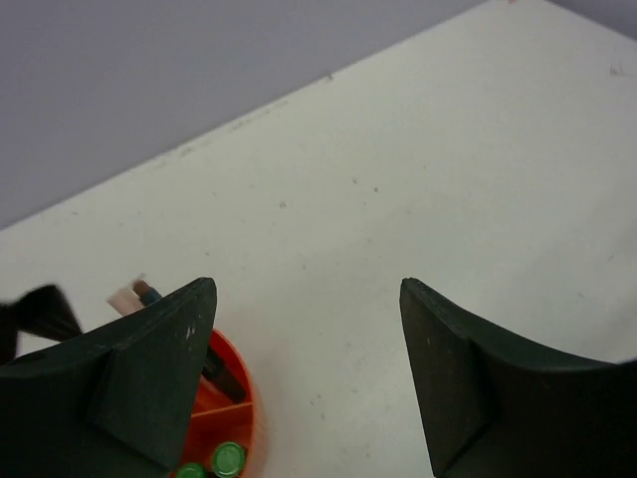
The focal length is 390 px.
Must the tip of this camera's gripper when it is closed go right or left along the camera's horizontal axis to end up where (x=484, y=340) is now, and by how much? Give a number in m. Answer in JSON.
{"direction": "right", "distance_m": 0.042}

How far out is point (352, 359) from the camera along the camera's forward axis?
13.53 inches

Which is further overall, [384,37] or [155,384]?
[384,37]

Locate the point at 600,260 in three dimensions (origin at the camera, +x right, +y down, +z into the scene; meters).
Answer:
(0.287, 0.017, 0.395)

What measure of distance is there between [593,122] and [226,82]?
0.478 metres

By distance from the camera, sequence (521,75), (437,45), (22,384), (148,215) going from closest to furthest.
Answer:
(22,384) → (148,215) → (521,75) → (437,45)

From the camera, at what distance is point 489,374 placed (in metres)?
0.073

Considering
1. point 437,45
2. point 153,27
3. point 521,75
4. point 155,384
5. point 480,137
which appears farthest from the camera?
point 437,45

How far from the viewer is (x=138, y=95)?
0.419 metres

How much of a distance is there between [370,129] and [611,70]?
388 mm

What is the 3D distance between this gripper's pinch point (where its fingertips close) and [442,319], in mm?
62

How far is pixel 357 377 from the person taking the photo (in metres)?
0.335

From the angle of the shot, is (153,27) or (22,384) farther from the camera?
(153,27)

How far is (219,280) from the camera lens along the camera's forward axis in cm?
38.7

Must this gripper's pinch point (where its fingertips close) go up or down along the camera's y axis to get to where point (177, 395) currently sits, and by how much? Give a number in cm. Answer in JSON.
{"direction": "down", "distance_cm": 2.7}

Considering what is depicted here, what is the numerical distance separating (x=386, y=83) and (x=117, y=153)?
36.9cm

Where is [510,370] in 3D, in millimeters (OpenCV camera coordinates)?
(32, 21, 65)

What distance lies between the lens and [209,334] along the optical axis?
14.5cm

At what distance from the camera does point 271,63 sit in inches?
19.45

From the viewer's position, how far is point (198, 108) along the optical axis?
0.473m

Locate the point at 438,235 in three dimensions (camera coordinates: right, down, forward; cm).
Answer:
(12.5, -0.9, 41.4)

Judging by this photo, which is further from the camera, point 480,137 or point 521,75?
point 521,75

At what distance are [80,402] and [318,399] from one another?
0.282 meters

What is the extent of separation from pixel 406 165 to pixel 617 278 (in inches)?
9.73

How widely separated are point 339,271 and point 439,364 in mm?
290

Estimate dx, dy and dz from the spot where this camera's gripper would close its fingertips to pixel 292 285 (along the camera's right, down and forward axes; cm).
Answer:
(-2.3, 2.4, 23.4)

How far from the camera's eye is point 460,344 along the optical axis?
0.286 feet
